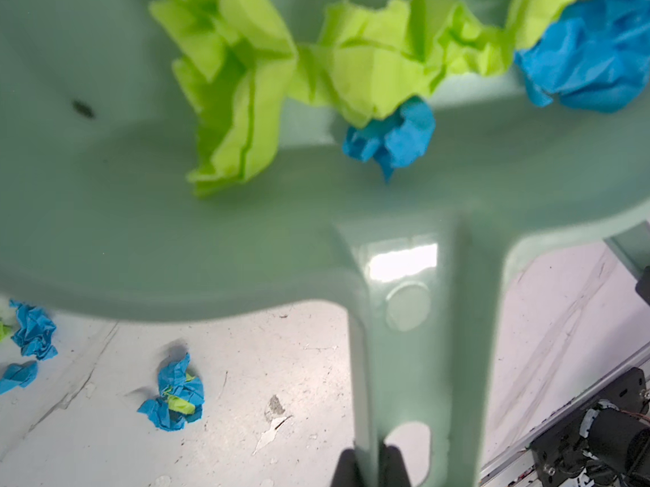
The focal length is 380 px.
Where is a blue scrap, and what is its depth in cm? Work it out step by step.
Position in the image: (395, 140)
Opposite edges: (360, 161), (430, 108)
Span in the image = √((430 − 360)² + (161 − 108)²) = 88 px
Real span ≈ 1.6 cm
Depth = focal length × real span ÷ span in the image = 380 × 1.6 ÷ 88 = 6.9 cm
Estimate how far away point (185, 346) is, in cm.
30.8
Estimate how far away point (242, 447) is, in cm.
33.4
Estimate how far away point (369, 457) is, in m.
0.081
